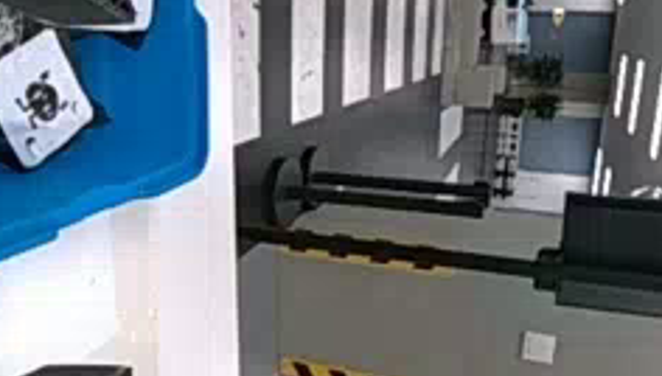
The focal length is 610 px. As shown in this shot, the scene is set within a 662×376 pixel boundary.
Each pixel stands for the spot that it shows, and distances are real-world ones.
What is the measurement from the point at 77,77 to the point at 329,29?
276.8 cm

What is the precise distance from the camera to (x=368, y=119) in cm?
396.6

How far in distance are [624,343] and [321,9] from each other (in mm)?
1983

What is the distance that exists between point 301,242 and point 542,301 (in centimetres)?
112.8

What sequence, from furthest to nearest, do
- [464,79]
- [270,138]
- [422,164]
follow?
[464,79] → [422,164] → [270,138]

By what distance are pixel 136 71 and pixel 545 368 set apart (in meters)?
2.41

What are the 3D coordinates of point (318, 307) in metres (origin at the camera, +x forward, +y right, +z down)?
(2.751, -0.055, 0.541)

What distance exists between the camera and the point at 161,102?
0.45m

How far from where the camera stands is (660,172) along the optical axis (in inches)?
267.08

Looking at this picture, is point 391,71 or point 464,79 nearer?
point 391,71

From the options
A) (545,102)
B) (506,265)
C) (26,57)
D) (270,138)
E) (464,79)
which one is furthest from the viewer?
(545,102)

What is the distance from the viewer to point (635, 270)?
1572mm

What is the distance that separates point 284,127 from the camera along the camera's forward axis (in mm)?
2681

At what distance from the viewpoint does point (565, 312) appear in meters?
2.38

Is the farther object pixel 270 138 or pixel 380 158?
pixel 380 158

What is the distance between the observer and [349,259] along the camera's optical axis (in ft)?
8.75

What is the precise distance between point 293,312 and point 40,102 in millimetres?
2525

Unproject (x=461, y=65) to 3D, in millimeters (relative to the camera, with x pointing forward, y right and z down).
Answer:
(6966, 1507, -1408)

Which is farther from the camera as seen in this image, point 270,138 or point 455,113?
point 455,113

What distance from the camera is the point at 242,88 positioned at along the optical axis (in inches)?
89.92

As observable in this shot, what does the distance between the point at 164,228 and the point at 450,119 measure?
276.54 inches

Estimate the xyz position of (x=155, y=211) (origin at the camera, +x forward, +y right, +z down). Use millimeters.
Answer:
(544, -155, 21)

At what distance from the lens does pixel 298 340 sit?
9.229ft
